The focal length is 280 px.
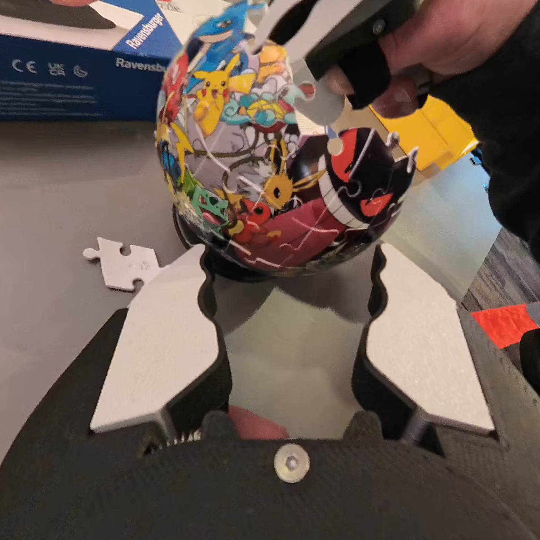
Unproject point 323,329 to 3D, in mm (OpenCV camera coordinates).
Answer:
(41, 42, 200)

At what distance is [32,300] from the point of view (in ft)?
0.45

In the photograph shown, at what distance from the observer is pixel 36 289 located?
0.14m

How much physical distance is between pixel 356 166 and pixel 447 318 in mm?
58

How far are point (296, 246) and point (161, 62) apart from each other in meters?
0.15

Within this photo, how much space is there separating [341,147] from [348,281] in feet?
0.51

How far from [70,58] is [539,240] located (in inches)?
13.30

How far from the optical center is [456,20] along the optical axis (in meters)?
0.14

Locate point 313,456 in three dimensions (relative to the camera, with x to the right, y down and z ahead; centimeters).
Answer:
(0.8, 3.3, 5.0)

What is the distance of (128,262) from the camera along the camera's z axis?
0.16 metres

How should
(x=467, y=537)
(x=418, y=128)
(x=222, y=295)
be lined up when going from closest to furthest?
(x=467, y=537), (x=222, y=295), (x=418, y=128)

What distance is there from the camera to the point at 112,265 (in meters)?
0.16

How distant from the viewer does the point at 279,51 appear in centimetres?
9.3

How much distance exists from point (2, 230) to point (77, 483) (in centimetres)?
13.7

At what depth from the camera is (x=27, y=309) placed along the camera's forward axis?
0.13 m

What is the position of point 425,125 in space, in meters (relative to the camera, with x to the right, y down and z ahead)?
(0.218, -0.201, 0.368)

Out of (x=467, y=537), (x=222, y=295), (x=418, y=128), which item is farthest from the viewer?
(x=418, y=128)

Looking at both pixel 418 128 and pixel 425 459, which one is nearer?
pixel 425 459

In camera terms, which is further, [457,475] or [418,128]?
[418,128]

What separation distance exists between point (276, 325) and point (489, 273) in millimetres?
2565

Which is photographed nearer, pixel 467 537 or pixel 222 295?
pixel 467 537

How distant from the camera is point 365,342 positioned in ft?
0.25

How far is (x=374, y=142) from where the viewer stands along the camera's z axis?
0.10 meters
